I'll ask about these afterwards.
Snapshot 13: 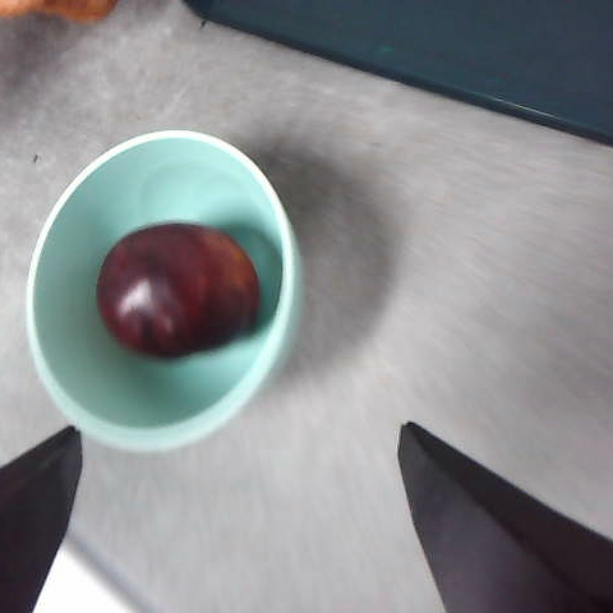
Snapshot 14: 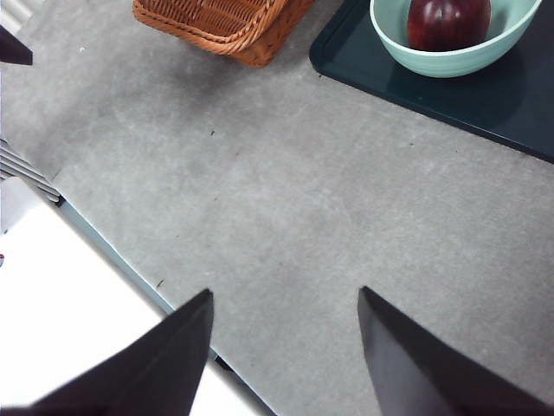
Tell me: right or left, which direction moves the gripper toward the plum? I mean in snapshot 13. left
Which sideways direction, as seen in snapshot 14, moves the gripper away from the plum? left
